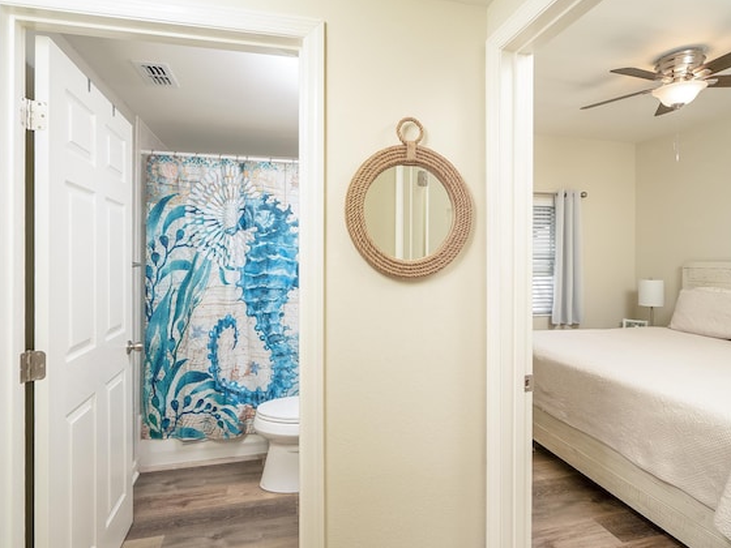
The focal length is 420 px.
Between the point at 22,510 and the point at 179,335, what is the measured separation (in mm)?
1500

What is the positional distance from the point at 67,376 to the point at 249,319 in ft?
4.62

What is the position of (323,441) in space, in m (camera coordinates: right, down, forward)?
(-0.14, 0.55, 1.37)

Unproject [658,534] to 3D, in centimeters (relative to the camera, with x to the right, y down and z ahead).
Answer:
(147, 130, 212)

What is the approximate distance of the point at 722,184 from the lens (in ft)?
12.3

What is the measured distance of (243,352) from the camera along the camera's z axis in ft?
9.20

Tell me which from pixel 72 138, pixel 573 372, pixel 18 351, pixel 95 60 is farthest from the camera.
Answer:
pixel 573 372

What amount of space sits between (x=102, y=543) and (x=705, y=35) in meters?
3.85

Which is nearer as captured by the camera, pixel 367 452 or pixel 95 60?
pixel 367 452

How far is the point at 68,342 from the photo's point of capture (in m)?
1.43

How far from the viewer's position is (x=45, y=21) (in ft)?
3.96

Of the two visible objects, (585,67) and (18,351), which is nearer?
(18,351)

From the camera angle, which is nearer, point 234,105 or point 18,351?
point 18,351

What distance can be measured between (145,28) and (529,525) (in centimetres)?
204

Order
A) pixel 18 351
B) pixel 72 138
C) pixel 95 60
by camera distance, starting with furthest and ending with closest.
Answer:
1. pixel 95 60
2. pixel 72 138
3. pixel 18 351

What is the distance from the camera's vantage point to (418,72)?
1.45 metres

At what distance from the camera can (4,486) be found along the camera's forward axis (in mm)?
1177

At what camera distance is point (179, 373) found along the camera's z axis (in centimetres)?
270

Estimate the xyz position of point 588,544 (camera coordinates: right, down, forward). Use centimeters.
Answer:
(107, 130, 203)

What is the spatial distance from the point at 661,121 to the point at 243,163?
145 inches

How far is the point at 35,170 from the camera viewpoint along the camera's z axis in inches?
50.7

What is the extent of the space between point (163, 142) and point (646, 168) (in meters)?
4.72

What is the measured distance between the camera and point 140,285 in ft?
8.85
